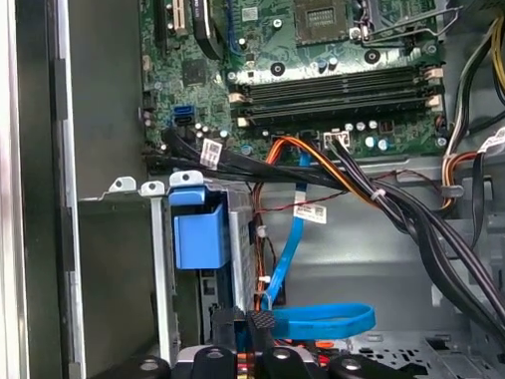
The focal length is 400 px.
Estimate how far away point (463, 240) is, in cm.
22.5
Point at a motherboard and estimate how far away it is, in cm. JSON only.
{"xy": [318, 31], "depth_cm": 32.3}
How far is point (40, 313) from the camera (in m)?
0.192
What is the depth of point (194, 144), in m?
0.339
